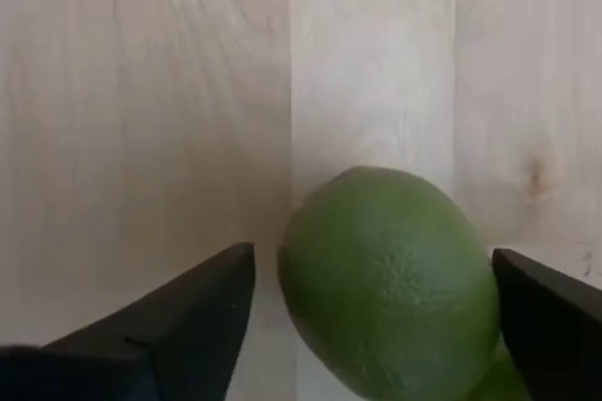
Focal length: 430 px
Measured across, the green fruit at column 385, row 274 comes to 44 millimetres.
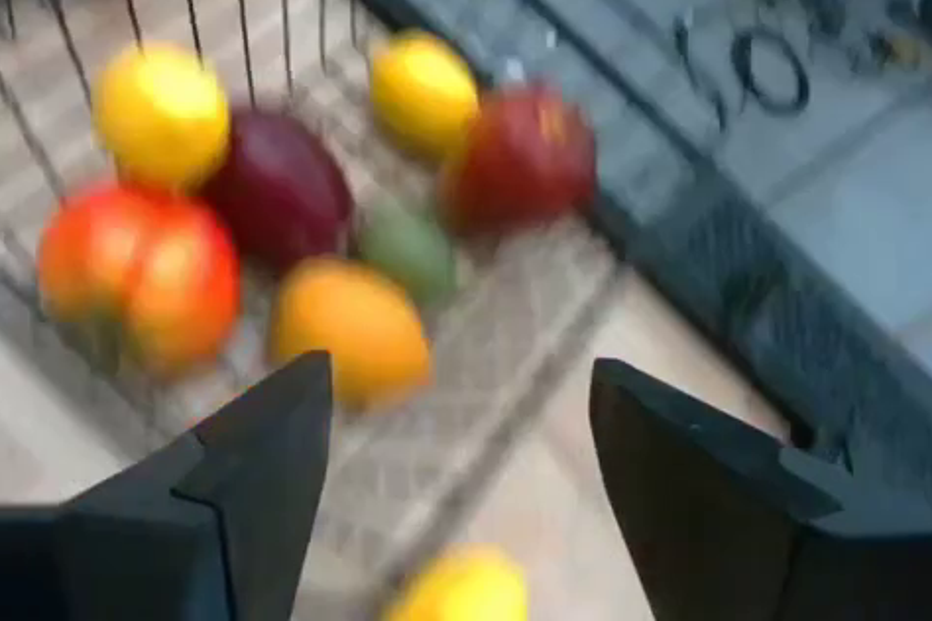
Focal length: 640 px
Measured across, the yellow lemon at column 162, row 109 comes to 47 millimetres.
